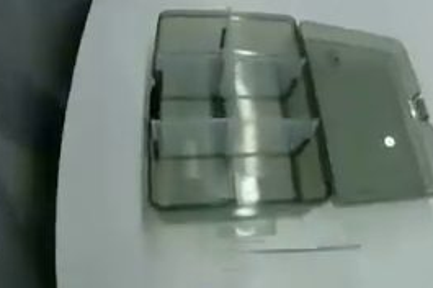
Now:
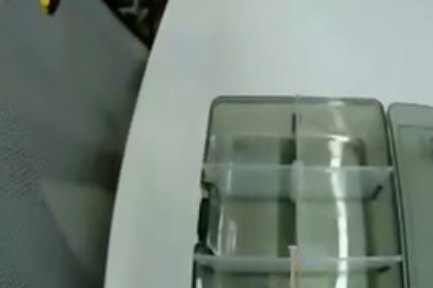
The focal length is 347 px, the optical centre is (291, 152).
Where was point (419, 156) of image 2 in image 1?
[325, 62]
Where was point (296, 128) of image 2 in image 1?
[225, 39]
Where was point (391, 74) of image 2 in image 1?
[301, 10]
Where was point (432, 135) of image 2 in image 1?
[336, 48]
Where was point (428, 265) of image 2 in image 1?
[339, 141]
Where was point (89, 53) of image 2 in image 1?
out of view
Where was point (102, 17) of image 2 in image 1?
out of view
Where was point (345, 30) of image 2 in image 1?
out of view
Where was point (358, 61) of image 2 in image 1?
out of view
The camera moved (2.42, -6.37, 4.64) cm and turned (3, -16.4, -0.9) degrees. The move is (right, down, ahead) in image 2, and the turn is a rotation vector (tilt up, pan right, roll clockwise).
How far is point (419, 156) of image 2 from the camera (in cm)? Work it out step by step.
Match in image 1: (325, 62)
Lens distortion: too large to triangulate
Depth by eye ≈ 22.6 cm
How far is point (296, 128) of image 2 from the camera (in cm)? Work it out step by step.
Match in image 1: (225, 39)
Lens distortion: too large to triangulate
Depth by eye ≈ 24.7 cm
